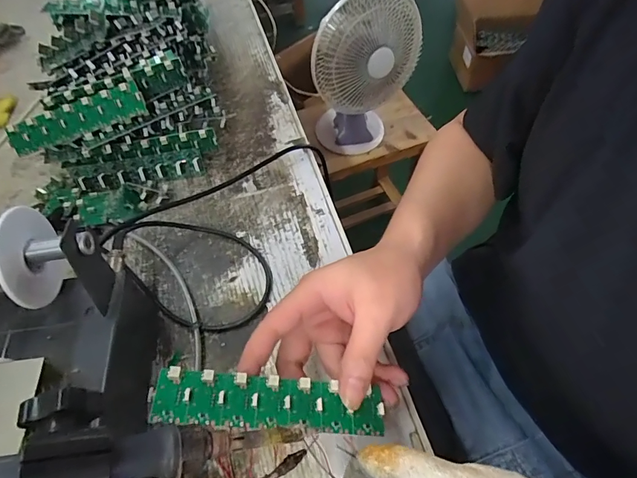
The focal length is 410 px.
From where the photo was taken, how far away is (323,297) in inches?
10.91

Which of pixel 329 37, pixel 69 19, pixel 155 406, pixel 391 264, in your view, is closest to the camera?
pixel 155 406

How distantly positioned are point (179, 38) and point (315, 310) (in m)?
0.33

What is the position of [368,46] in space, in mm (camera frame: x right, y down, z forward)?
(85, -328, 698)

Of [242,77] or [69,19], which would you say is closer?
[69,19]

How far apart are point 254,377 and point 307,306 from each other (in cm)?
5.7

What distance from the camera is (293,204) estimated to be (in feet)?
1.35

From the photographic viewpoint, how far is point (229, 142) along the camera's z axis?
46.6cm

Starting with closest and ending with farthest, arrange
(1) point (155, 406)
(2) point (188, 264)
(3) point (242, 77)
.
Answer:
(1) point (155, 406)
(2) point (188, 264)
(3) point (242, 77)

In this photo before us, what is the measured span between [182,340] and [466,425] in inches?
11.35

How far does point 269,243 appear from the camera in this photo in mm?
389

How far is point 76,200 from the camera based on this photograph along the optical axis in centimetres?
40.6

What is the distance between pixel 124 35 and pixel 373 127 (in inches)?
22.84

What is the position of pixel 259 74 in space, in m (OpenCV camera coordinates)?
(-0.078, -0.216, 0.533)

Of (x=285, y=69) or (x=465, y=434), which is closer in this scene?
(x=465, y=434)

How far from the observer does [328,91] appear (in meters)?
0.69

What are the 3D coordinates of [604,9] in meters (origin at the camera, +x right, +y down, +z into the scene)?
(0.174, -0.140, 0.254)

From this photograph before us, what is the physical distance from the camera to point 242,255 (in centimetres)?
38.2

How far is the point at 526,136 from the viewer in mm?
336

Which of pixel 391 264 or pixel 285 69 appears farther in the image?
pixel 285 69

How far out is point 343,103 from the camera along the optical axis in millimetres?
724

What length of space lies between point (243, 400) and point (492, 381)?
0.28m

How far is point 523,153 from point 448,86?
1.26 m
